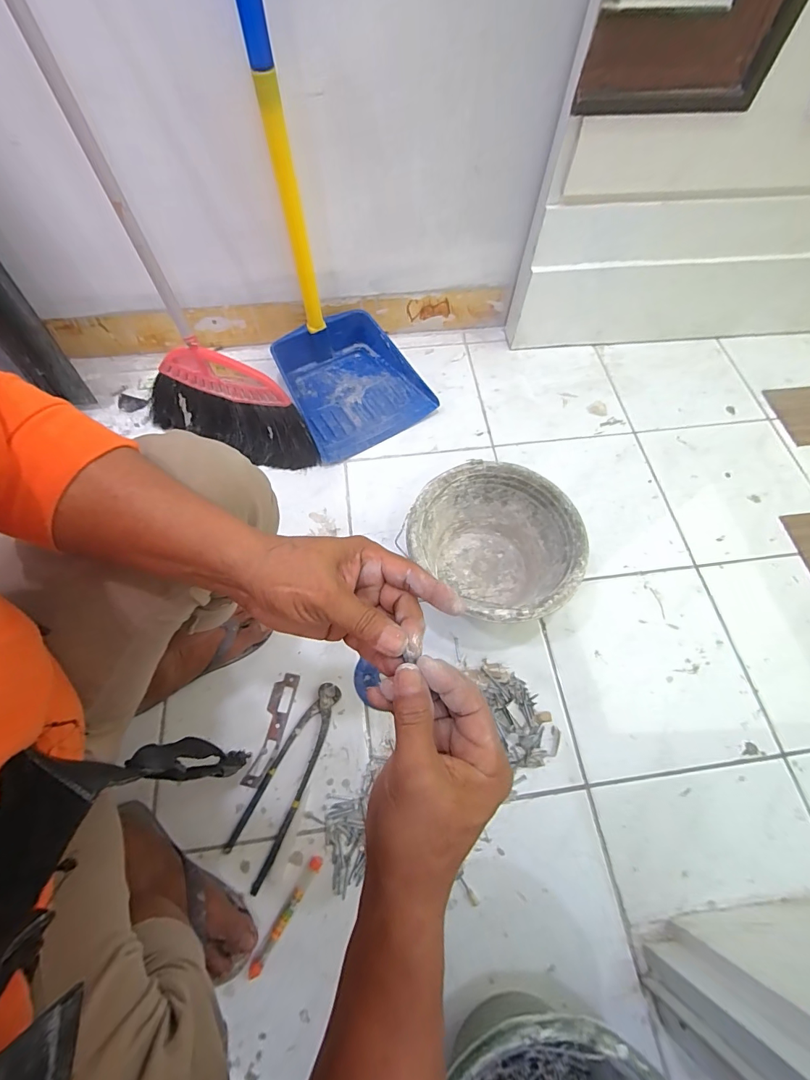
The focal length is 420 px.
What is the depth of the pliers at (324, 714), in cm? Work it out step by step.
Edge pixels: (335, 685), (252, 896)
Physical size across the line of sight: about 32.3 cm
Size in pixels = sqrt((335 - 252)^2 + (896 - 685)^2) = 227 px
Depth = focal length * physical size / size in pixels = 420 * 32.3 / 227 = 59.8 cm
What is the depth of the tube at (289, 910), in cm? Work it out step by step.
Edge pixels: (319, 855), (248, 979)
Physical size across the line of sight: about 17.8 cm
Size in pixels = sqrt((319 - 248)^2 + (979 - 855)^2) = 143 px
Depth = focal length * physical size / size in pixels = 420 * 17.8 / 143 = 52.3 cm
